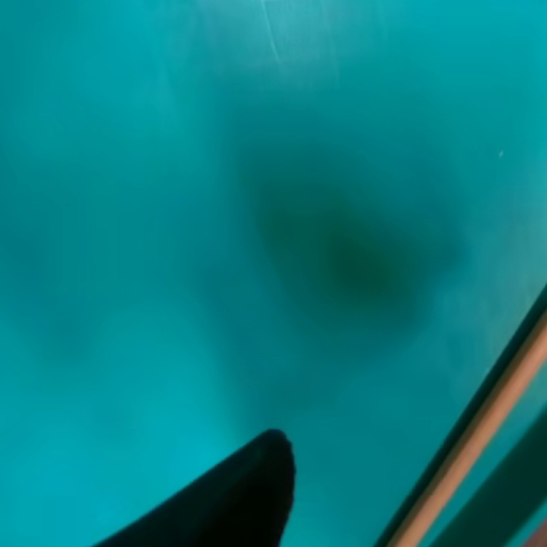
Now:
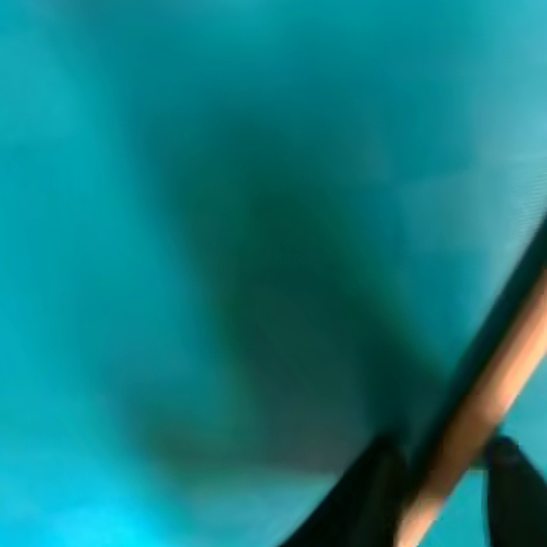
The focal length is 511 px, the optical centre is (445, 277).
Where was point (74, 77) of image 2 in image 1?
[221, 204]
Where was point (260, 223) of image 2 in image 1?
[310, 276]
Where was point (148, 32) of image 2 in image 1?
[260, 182]
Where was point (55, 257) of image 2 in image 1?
[196, 298]
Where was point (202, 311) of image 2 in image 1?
[274, 328]
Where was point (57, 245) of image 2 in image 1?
[198, 291]
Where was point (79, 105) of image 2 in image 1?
[222, 218]
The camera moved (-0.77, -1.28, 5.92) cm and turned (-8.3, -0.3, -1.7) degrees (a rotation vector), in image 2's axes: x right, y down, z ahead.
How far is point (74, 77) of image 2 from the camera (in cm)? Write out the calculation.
In image 1: (221, 204)
Lens distortion: too large to triangulate
Depth ~ 6.2 cm
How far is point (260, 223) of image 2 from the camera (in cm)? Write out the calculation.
In image 1: (310, 276)
Lens distortion: small
Corrected for the turn = (310, 276) rotated by (8.3, 0.3, 1.7) degrees = (313, 197)
Parallax in x = 313 - 260 = 53 px
Pixels from centre = 313 - 445 = -132 px
Depth = (focal length * move right - pixels from centre * move ahead) / parallax = (511 * (-0.77) - (-132) * 5.92) / 53 = (-393.47 - (-781.44)) / 53 = 387.97 / 53 = 7.3 cm
